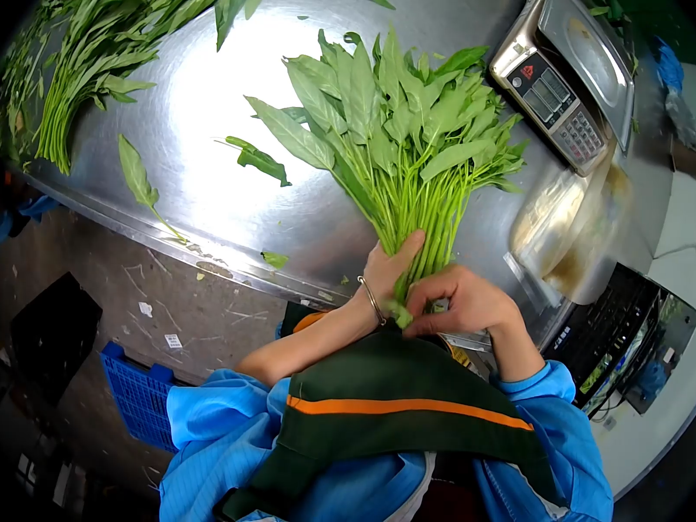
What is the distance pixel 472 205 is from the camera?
1.433ft

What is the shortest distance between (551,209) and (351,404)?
1.883 ft

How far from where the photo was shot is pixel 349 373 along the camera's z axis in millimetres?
225

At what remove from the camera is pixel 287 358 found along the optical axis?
0.915ft

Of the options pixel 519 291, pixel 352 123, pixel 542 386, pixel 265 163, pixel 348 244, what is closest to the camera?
pixel 542 386

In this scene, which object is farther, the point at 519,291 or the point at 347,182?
the point at 519,291

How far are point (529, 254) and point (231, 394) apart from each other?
0.59 meters

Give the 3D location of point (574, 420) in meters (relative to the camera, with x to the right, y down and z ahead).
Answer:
(0.247, 0.180, 0.173)

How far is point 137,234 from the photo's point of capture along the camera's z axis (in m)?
0.34

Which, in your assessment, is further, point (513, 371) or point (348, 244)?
point (348, 244)

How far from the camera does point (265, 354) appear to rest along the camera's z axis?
283 millimetres

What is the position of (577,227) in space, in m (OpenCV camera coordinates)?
(0.493, -0.070, 0.418)

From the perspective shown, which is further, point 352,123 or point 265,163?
point 265,163

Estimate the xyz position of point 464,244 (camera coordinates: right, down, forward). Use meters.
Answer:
(0.215, -0.030, 0.461)

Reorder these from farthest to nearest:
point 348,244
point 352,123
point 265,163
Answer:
1. point 348,244
2. point 265,163
3. point 352,123

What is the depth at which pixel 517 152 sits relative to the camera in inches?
15.59

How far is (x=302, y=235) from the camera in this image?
415 mm

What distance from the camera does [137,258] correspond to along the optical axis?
1.13m

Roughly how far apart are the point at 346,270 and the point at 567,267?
0.58 m

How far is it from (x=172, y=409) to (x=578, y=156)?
30.13 inches

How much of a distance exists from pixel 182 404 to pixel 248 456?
0.09 metres

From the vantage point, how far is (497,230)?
462 millimetres

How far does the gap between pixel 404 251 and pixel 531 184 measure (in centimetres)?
35.8
